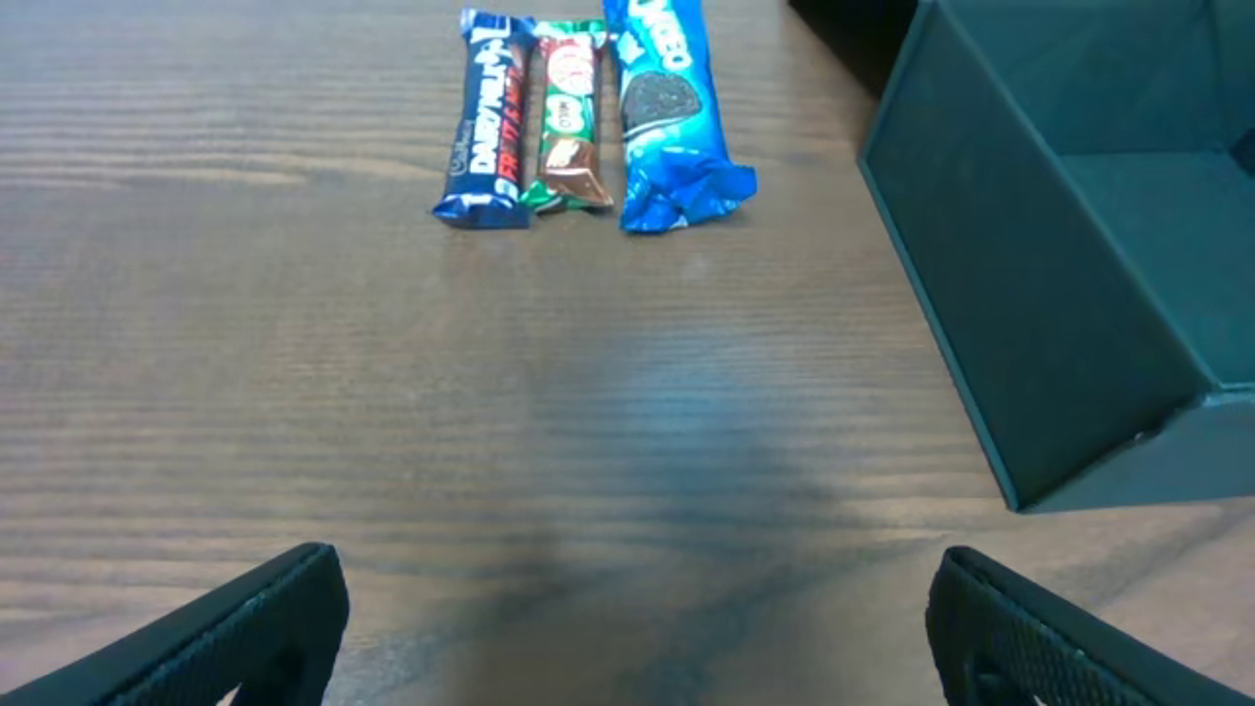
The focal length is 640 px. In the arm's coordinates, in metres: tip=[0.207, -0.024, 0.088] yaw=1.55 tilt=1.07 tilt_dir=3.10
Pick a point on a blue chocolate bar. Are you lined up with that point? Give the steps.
Blue chocolate bar: at (481, 204)
Going straight down, the gripper lands at: (609, 682)
Error right in the picture ≈ -0.058 m
Error up in the picture ≈ 0.173 m
Picture right, in the arm's axes = (cos(yaw), sin(yaw)) = (cos(1.55), sin(1.55)) = (0.021, 1.000)
Picture up, in the arm's axes = (-sin(yaw), cos(yaw)) = (-1.000, 0.021)
Move = error right · picture right + error up · picture up = -0.058 · (0.021, 1.000) + 0.173 · (-1.000, 0.021) = (-0.174, -0.054) m
Target = tip + move = (0.207, -0.024) + (-0.174, -0.054) = (0.033, -0.078) m
Length of the move = √((-0.174)² + (-0.054)²) = 0.182 m
Lined up (within 0.02 m)? 0.182 ≥ 0.02, so no
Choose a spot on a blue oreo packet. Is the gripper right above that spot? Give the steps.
Blue oreo packet: at (691, 187)
Going straight down, the gripper lands at: (609, 682)
Error right in the picture ≈ 0.027 m
Error up in the picture ≈ 0.175 m
Picture right, in the arm's axes = (cos(yaw), sin(yaw)) = (cos(1.55), sin(1.55)) = (0.021, 1.000)
Picture up, in the arm's axes = (-sin(yaw), cos(yaw)) = (-1.000, 0.021)
Move = error right · picture right + error up · picture up = 0.027 · (0.021, 1.000) + 0.175 · (-1.000, 0.021) = (-0.174, 0.031) m
Target = tip + move = (0.207, -0.024) + (-0.174, 0.031) = (0.033, 0.007) m
Length of the move = √((-0.174)² + 0.031²) = 0.177 m
Lined up (within 0.02 m)? 0.177 ≥ 0.02, so no
